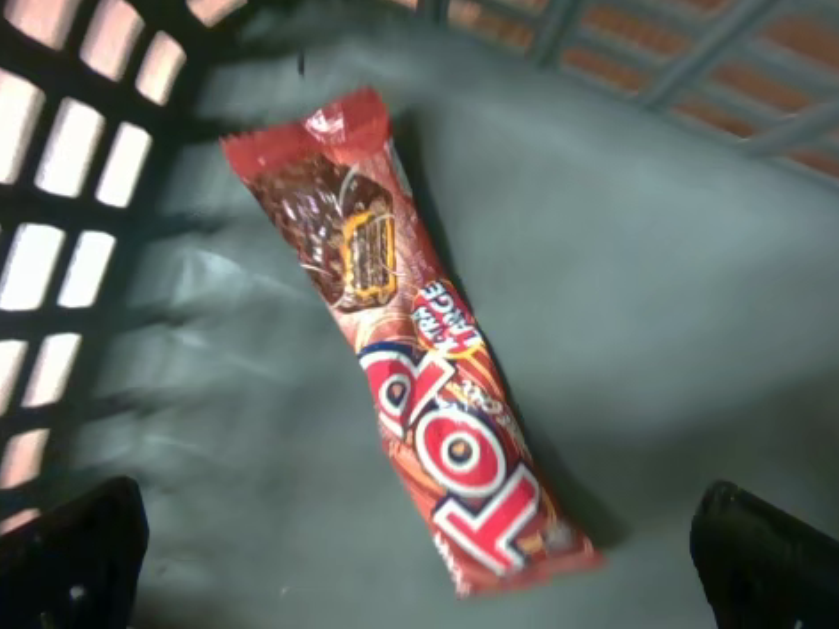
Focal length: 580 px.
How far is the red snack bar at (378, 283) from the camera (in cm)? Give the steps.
Physical size: about 16.3 cm
Edges: (300, 120), (523, 585)
Apparent size = sqrt((523 - 300)^2 + (585 - 120)^2) = 516 px
Depth = focal length * physical size / apparent size = 580 * 16.3 / 516 = 18.3 cm
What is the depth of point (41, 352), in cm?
17.8
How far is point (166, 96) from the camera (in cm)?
18.3
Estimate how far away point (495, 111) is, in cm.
19.7
